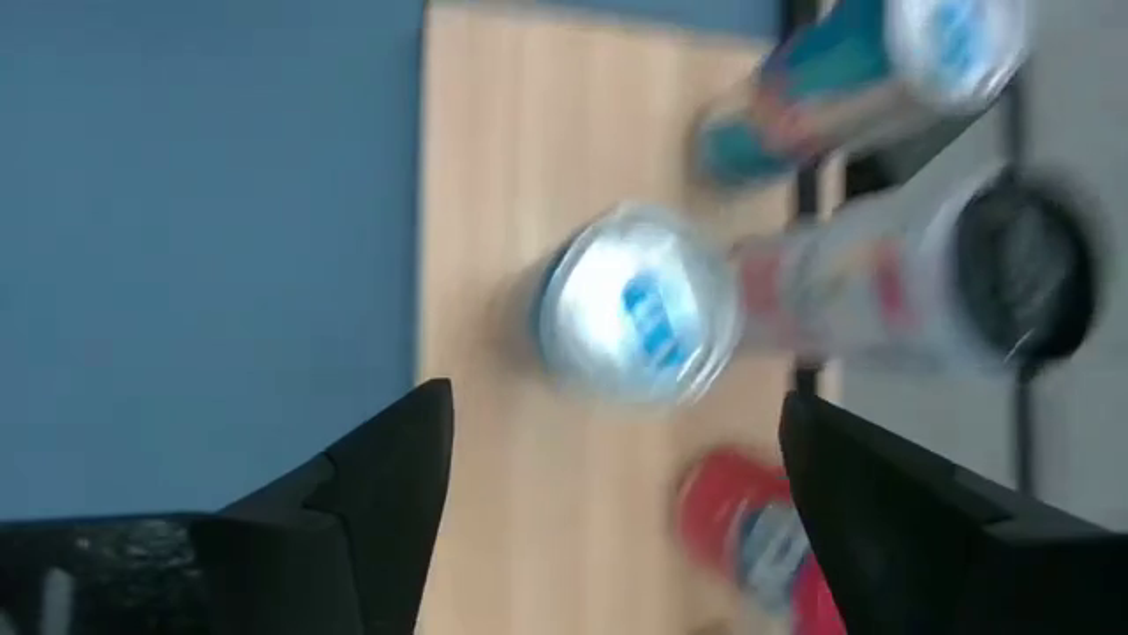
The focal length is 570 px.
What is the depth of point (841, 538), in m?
0.085
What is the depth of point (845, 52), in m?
0.190
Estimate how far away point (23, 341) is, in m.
0.258
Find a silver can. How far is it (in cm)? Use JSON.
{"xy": [949, 284], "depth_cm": 15.0}
